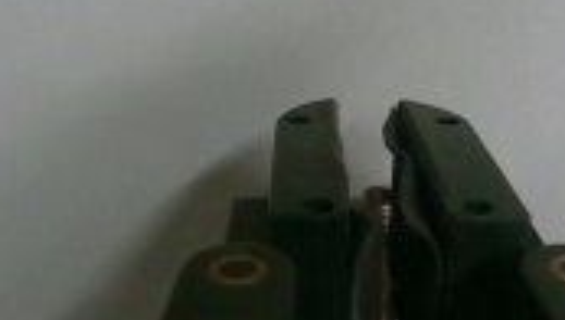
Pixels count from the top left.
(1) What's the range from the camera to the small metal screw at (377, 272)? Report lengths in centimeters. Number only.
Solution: 9.0
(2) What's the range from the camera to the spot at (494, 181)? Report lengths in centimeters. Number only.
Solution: 8.6
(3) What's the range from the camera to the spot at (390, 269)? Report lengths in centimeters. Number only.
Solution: 9.1
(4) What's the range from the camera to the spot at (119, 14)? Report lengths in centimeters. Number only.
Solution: 13.0
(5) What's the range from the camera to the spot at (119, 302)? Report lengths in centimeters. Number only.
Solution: 11.1
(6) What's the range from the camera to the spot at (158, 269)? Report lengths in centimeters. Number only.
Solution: 11.3
